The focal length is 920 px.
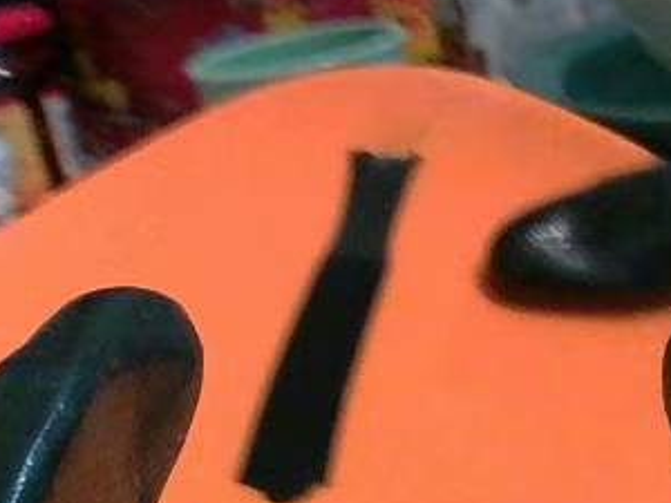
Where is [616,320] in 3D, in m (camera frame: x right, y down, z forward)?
(0.056, 0.014, 0.180)

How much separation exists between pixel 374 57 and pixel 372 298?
0.477 ft

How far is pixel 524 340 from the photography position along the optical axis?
0.179 meters

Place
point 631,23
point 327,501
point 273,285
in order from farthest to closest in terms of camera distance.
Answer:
point 631,23 > point 273,285 > point 327,501

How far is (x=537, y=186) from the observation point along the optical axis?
0.207 meters

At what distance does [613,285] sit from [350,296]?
0.054 m

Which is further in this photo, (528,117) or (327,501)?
(528,117)

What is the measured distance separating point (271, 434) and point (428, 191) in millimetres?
75

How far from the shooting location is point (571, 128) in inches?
8.46

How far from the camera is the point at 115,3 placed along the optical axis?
1.249 feet

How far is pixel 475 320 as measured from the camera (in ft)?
0.608

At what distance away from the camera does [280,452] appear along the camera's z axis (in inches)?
6.42

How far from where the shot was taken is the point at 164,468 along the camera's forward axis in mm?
98

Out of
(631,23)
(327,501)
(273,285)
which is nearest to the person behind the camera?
(327,501)

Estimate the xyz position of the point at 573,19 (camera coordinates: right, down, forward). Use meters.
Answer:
(0.136, -0.133, 0.518)

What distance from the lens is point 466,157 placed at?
0.717 ft

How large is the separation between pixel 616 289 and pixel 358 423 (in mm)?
58

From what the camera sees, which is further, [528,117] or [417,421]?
[528,117]

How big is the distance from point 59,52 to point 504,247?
0.920 ft

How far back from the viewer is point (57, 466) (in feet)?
0.219

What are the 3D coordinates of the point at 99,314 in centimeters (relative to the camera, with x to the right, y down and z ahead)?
(-2.2, 0.6, 8.6)

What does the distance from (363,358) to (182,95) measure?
0.774 feet
